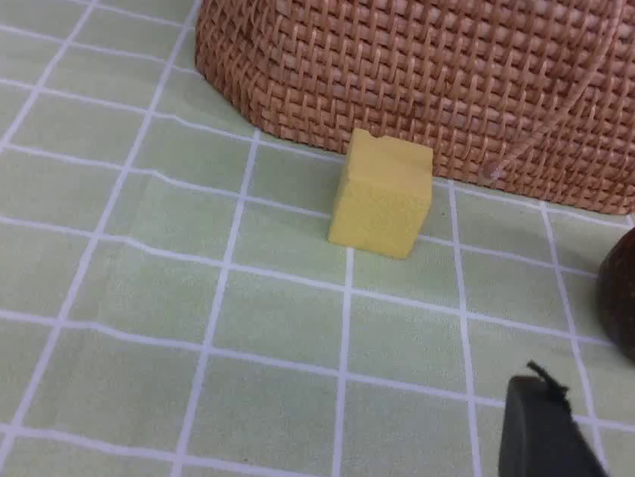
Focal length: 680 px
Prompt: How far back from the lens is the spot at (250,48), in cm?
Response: 29.8 centimeters.

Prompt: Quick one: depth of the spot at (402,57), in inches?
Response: 10.8 inches.

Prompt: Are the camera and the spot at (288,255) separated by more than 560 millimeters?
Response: No.

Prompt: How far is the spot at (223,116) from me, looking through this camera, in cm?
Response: 32.4 centimeters.

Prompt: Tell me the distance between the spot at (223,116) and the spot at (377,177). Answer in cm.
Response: 10.0 centimeters.

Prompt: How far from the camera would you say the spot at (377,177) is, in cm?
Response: 25.8 centimeters.

